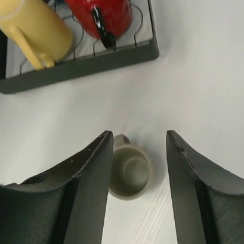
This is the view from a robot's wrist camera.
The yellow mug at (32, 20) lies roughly 26.4 cm from the fingertips.
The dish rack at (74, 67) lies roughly 23.7 cm from the fingertips.
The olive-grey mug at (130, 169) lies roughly 19.8 cm from the fingertips.
